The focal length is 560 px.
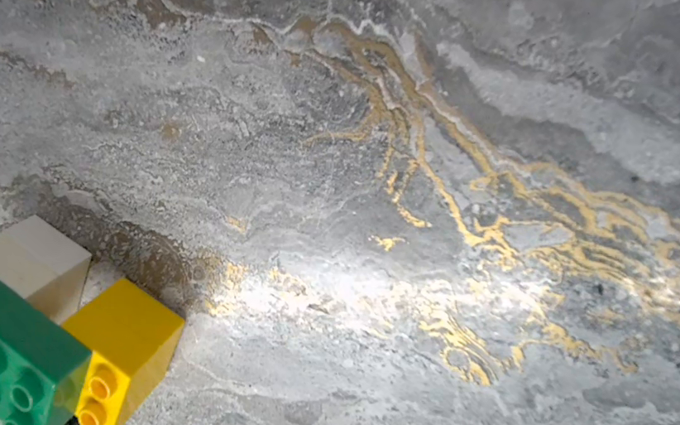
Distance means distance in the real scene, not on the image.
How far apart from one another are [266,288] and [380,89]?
79mm

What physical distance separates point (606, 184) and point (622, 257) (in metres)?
0.020

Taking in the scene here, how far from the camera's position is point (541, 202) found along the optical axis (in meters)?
0.172

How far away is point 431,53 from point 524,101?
0.028m

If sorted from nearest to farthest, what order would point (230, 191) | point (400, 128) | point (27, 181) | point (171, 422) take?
1. point (400, 128)
2. point (230, 191)
3. point (27, 181)
4. point (171, 422)

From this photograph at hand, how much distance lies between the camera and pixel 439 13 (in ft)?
0.530

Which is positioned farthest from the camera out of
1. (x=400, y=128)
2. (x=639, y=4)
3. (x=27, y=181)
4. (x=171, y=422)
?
(x=171, y=422)

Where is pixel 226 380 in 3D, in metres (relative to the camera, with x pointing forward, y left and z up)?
(0.222, 0.047, -0.063)

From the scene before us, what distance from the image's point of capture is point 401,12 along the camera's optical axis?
163 millimetres

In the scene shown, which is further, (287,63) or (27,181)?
(27,181)

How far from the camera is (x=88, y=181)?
208 mm

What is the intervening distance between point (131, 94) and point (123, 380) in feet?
0.307

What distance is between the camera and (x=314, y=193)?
0.615ft

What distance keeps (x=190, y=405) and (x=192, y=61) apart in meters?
0.133

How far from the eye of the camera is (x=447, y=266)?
185 mm

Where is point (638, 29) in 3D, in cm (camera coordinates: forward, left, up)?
(15.4, -7.2, 4.3)

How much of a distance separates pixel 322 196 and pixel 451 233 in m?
0.041

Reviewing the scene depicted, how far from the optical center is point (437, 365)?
197mm

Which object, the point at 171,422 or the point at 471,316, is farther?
the point at 171,422

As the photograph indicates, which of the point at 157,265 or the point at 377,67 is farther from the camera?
the point at 157,265

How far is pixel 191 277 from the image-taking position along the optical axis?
0.210 meters

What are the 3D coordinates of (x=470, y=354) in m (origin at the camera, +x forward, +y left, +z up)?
(0.193, -0.039, -0.042)

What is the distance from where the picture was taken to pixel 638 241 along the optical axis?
0.170m
